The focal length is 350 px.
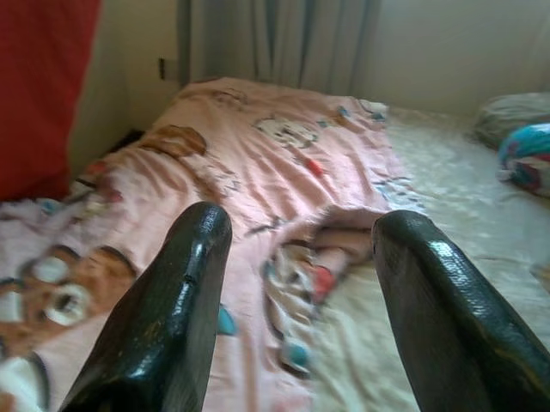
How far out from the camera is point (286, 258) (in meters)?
0.524

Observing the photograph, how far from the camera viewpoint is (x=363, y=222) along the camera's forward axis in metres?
0.625

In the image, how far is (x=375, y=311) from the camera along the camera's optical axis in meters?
0.541

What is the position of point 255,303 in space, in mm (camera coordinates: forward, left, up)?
(470, 28, -133)

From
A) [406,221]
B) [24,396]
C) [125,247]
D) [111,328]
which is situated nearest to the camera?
[111,328]

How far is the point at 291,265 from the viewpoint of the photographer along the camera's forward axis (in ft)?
1.691

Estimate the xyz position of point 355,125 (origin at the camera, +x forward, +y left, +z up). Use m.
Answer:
(1.084, -0.249, 0.251)

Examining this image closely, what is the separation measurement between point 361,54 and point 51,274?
1.237m

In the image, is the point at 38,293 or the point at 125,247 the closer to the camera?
the point at 38,293

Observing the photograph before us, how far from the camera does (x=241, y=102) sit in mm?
1095

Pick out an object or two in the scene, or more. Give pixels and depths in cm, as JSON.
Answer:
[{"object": "blanket", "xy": [257, 154], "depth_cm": 85.9}]

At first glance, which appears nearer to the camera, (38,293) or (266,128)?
(38,293)

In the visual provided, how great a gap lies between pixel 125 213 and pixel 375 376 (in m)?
0.469

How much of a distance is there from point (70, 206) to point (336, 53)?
1065 mm

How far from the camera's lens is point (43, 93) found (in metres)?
0.515

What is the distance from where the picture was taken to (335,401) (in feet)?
1.366

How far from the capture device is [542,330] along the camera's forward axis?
561 millimetres

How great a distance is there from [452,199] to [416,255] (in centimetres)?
88.9
